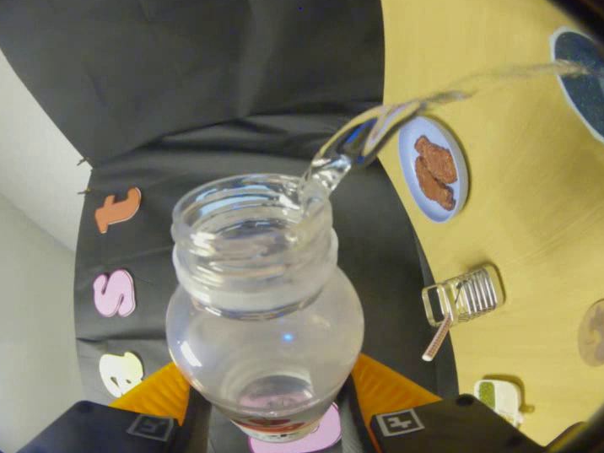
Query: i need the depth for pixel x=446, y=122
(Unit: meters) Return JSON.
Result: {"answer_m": 0.360}
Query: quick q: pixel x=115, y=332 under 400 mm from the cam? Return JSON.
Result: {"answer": false}
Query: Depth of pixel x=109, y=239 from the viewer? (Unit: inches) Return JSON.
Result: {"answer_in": 38.2}
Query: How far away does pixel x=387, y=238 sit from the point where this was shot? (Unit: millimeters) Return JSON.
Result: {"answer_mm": 750}
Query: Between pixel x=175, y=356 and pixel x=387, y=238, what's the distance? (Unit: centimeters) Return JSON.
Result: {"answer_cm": 72.8}
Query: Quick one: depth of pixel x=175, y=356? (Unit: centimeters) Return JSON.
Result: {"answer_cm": 8.0}
